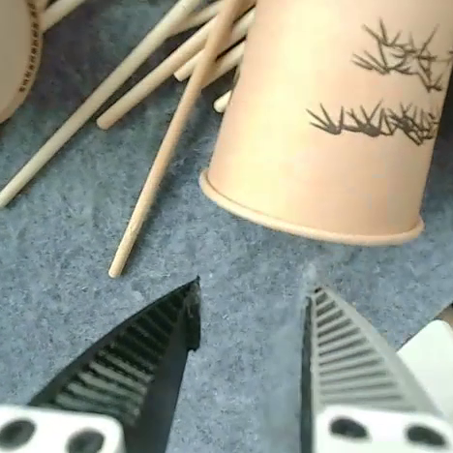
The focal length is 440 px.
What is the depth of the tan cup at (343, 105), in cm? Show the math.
Physical size: about 5.6 cm
Opposite edges: (236, 85), (437, 124)
Size in pixels = sqrt((437 - 236)^2 + (124 - 85)^2) = 205 px
Distance from the camera = focal length * physical size / size in pixels = 440 * 5.6 / 205 = 12.0 cm
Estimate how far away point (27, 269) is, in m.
0.220
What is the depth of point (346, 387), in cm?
8.6
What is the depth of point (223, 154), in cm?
12.8
